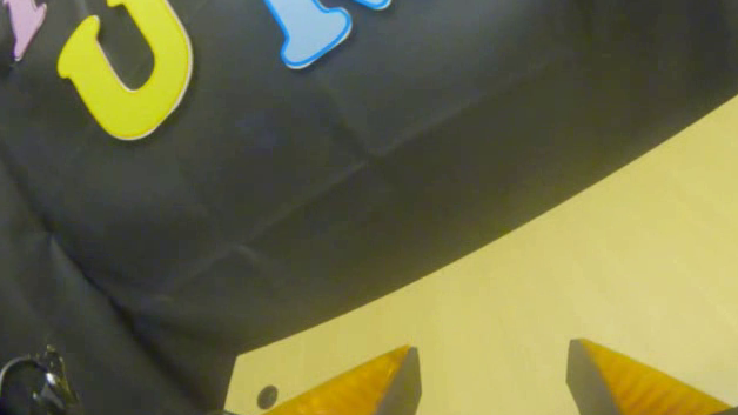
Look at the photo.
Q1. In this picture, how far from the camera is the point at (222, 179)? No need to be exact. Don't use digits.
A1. six hundred three millimetres

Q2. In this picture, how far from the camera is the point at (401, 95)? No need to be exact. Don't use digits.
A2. four hundred eighty-one millimetres

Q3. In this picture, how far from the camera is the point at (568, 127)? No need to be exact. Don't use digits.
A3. four hundred sixty-one millimetres

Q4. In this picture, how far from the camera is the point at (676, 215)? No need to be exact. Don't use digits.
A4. three hundred twenty-five millimetres

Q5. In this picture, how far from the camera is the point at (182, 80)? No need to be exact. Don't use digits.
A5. five hundred eighteen millimetres

